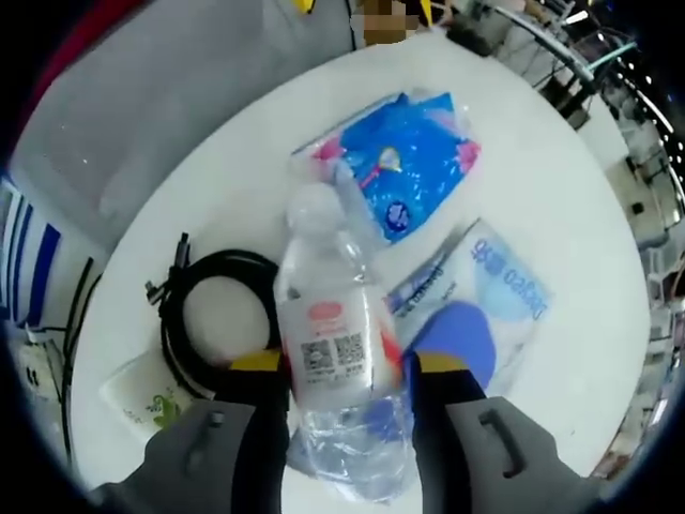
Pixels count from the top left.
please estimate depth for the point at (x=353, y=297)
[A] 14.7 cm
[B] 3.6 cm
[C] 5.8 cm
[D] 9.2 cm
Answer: D
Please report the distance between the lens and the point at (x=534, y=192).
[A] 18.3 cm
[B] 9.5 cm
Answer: A
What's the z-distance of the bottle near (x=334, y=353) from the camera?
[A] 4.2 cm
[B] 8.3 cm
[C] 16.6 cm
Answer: B
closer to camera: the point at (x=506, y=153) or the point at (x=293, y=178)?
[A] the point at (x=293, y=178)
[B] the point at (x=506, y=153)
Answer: A
